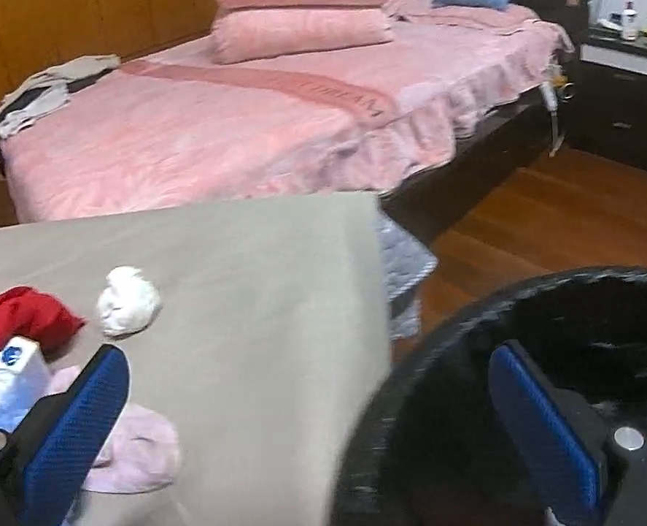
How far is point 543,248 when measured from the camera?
1.14m

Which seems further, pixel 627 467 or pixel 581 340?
pixel 581 340

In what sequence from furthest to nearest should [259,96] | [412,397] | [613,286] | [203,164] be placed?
[259,96] > [203,164] > [613,286] > [412,397]

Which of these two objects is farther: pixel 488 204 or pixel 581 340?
pixel 488 204

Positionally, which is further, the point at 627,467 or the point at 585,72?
the point at 585,72

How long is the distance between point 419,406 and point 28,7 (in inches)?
131.10

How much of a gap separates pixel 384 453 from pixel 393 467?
0.037ft

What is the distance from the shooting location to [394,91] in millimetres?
965

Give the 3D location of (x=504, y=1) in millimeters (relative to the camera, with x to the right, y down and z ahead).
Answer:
(740, -1021, 1470)

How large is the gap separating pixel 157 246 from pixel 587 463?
435mm

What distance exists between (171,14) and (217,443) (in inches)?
140.70

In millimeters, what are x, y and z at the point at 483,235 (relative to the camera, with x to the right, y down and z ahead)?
(455, -71, 1216)

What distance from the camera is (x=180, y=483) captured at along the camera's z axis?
23.1cm

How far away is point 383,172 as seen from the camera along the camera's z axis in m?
0.94

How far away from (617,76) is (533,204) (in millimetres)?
625

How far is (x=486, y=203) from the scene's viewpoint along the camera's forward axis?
1343 mm

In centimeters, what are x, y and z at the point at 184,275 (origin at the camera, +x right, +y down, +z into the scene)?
(-12.6, 1.3, 39.4)

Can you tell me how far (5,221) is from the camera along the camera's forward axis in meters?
1.84

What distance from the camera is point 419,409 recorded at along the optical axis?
25.1 centimetres

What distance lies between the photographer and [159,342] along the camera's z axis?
1.074 feet

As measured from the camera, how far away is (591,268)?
29.7 cm

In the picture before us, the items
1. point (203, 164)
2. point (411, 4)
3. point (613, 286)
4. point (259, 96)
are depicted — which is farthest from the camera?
point (411, 4)

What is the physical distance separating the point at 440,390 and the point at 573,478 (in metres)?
0.21
